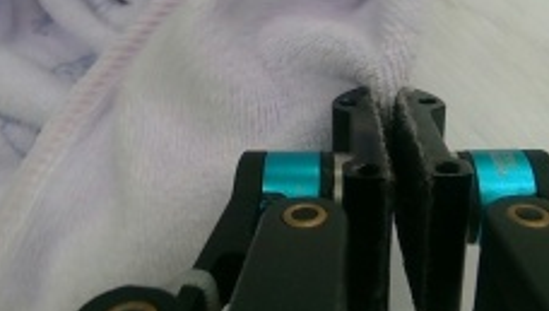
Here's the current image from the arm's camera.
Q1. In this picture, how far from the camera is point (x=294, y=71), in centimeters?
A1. 12.4 cm.

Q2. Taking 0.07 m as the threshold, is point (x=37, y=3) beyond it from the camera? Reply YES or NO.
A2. YES.

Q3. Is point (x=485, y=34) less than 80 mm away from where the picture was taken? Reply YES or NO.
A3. NO.

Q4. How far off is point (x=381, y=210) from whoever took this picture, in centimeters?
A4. 7.8 cm.

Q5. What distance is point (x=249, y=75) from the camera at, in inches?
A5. 4.9 in.

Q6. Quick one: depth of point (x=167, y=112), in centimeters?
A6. 12.2 cm.

